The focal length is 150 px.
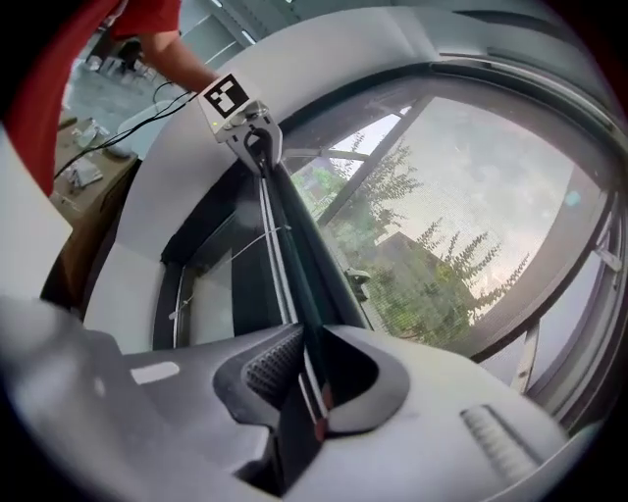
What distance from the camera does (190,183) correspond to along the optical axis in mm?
387

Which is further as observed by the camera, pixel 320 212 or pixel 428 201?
pixel 320 212

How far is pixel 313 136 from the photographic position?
40.0cm

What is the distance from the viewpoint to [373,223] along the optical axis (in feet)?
1.60

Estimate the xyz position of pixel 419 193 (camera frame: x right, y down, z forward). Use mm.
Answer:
(320, -171, 373)

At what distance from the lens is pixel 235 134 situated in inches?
8.12

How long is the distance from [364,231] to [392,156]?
302mm

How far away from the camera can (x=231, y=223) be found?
0.52 meters

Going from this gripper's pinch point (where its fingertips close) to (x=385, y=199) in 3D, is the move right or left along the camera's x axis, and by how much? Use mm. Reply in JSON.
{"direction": "right", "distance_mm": 254}

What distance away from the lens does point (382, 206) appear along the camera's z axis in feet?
1.53

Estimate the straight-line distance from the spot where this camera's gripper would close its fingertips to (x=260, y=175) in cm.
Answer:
27.8

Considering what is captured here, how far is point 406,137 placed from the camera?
41.1 centimetres

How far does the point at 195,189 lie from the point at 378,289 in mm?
678

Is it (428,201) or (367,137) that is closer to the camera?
(428,201)

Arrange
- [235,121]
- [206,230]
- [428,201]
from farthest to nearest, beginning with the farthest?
[206,230] → [428,201] → [235,121]

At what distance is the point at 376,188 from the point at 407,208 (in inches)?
5.77

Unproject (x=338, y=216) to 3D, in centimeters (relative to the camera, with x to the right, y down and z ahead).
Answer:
(11.1, -14.8, 62.2)

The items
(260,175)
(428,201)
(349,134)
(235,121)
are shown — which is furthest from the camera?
(349,134)

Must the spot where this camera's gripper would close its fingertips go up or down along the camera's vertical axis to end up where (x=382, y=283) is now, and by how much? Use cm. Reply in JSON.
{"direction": "down", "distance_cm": 4.7}

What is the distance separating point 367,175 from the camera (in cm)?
52.5

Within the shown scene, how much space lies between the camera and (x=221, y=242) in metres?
0.56

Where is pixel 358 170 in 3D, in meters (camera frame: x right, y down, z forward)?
(0.184, -0.318, 0.532)

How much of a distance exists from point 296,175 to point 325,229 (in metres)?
0.27

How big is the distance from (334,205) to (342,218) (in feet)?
0.23

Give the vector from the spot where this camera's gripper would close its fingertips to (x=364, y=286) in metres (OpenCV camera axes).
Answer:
(0.176, 0.062, 0.351)

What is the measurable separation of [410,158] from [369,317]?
53.2 cm

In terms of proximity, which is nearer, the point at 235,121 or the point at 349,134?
the point at 235,121
